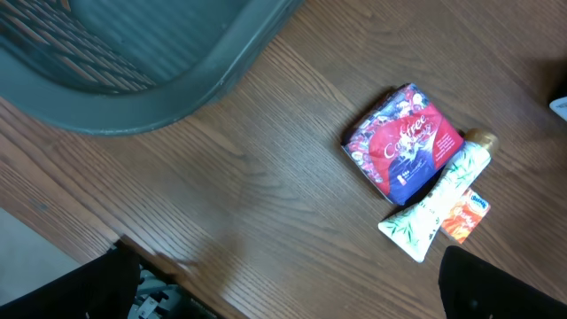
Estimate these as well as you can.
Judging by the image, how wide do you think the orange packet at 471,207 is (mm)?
Something like 48 mm.
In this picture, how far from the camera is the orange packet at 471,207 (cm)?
About 42.5 cm from the camera.
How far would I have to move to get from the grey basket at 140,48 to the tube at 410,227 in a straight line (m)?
The distance is about 0.450 m.
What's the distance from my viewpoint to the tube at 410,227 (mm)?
The tube at 410,227 sits about 403 mm away.
